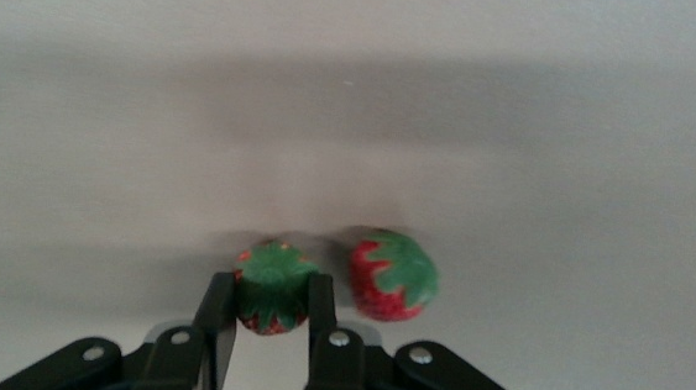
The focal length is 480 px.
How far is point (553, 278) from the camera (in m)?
0.185
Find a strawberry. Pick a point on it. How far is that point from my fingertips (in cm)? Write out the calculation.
Where the fingertips would meet: pixel (274, 302), depth: about 16.4 cm
Strawberry: pixel (392, 274), depth: about 16.0 cm
Forward = object depth - fingertip depth = 16.0 - 16.4 = -0.4 cm
Right of the fingertips: about 4.0 cm
Down from the fingertips: about -1.1 cm
Straight-line distance = sqrt(forward^2 + right^2 + down^2) = sqrt((-0.4)^2 + 4.0^2 + (-1.1)^2) = 4.2 cm
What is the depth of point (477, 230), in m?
0.178
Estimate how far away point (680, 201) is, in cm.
17.9
